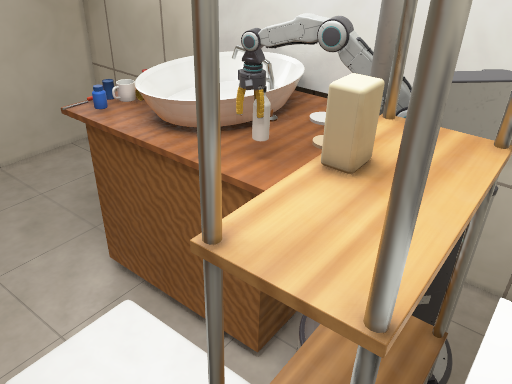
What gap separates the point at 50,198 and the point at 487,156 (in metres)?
2.800

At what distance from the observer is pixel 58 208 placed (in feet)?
9.323

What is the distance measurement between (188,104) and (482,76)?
1033mm

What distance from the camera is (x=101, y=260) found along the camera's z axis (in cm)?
241.2

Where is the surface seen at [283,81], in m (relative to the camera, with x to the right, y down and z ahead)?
(0.141, -0.567, 2.272)

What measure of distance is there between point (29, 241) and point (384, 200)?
2.426m

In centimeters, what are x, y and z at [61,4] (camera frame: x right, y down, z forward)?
(-143.1, -138.0, 325.6)

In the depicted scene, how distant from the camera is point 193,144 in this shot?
1716 millimetres

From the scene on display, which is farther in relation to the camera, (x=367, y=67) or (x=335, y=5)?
(x=335, y=5)

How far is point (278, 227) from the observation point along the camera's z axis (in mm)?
577

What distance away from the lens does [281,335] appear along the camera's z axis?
1998 mm

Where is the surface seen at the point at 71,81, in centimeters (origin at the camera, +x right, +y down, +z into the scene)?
(-146.8, -87.9, 352.0)

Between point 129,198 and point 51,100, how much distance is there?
1.905 m

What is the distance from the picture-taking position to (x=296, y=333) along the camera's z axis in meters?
2.010

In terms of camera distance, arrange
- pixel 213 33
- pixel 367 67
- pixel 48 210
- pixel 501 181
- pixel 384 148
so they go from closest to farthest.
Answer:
pixel 213 33, pixel 384 148, pixel 367 67, pixel 501 181, pixel 48 210

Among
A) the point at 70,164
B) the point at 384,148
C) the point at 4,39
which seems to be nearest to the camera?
the point at 384,148

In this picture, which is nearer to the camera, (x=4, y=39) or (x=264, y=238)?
(x=264, y=238)

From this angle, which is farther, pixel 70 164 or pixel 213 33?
pixel 70 164

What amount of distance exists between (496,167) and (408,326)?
0.512 meters

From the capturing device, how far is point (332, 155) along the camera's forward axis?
2.320 ft

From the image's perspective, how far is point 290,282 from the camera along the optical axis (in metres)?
0.487

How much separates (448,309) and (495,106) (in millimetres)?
480

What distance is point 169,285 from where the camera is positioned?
2.098 metres
